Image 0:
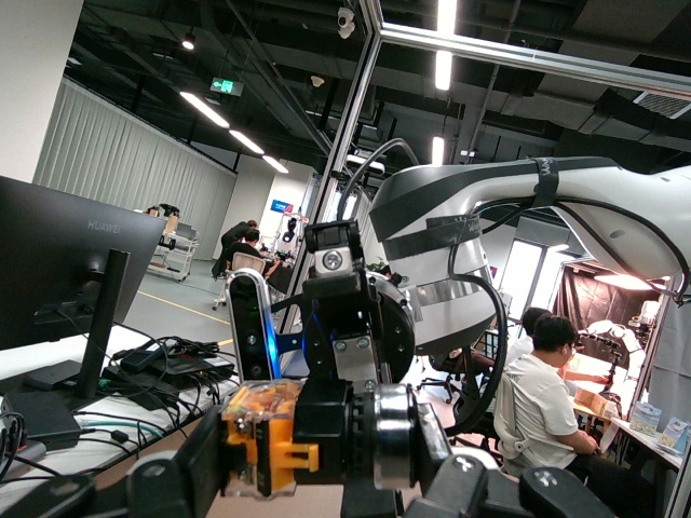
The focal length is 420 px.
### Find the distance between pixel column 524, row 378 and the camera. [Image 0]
~221.9 cm

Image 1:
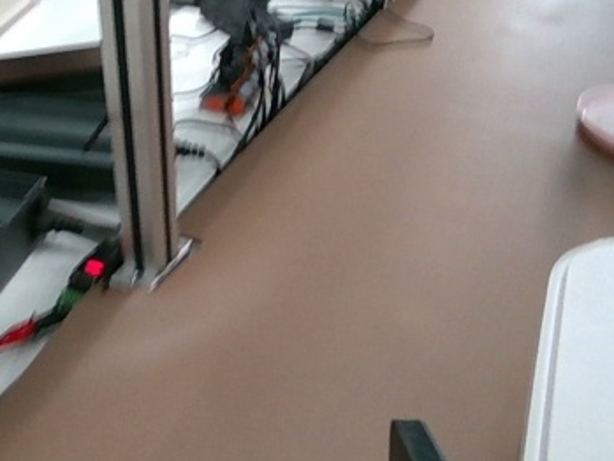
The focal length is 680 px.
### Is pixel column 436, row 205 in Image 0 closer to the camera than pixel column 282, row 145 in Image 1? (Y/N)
Y

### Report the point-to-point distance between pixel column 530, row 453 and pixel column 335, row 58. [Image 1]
~69.2 cm

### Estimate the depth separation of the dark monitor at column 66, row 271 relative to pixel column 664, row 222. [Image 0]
~48.6 cm

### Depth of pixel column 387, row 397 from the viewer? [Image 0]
~14.5 cm

